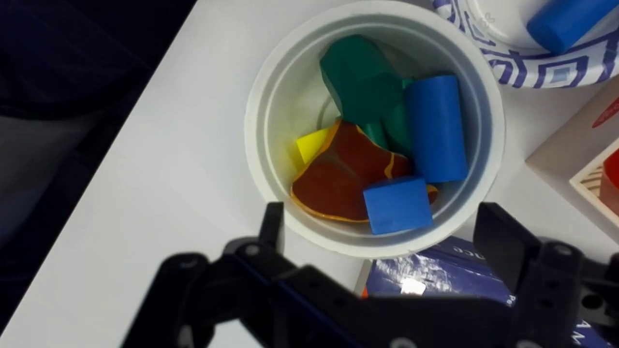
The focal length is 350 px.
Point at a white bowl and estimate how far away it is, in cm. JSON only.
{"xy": [256, 121], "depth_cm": 22.1}
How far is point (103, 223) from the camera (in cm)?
32.5
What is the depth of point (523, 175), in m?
0.269
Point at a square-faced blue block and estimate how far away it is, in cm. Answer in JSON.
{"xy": [398, 206], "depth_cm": 22.3}
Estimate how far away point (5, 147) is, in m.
0.435
